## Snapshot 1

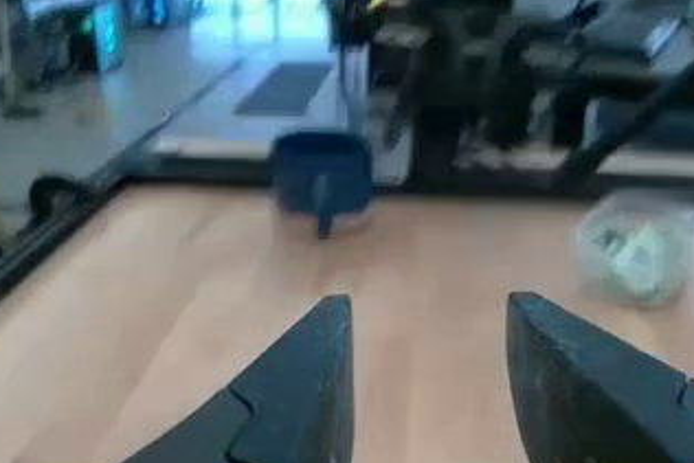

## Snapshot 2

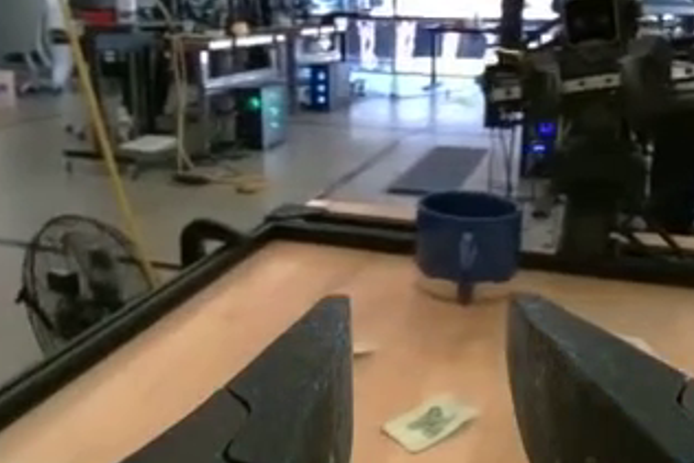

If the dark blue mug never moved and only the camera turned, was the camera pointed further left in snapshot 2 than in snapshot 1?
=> Yes.
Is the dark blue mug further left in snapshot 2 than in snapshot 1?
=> No.
